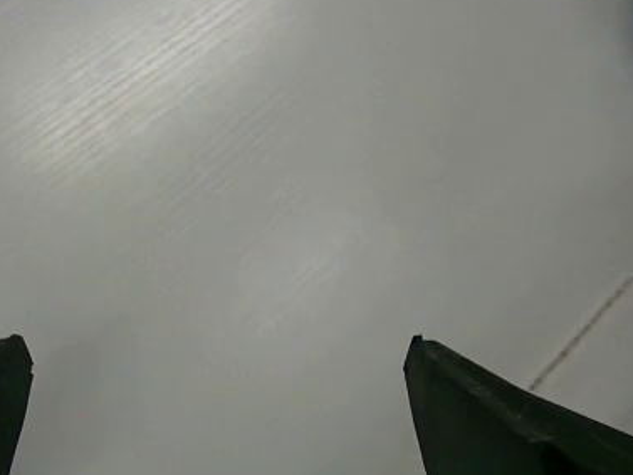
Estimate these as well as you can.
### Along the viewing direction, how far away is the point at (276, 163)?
0.394 meters

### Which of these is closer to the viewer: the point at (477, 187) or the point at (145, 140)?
The point at (145, 140)

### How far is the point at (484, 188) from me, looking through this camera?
0.469 meters

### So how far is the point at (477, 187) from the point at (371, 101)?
0.101 meters

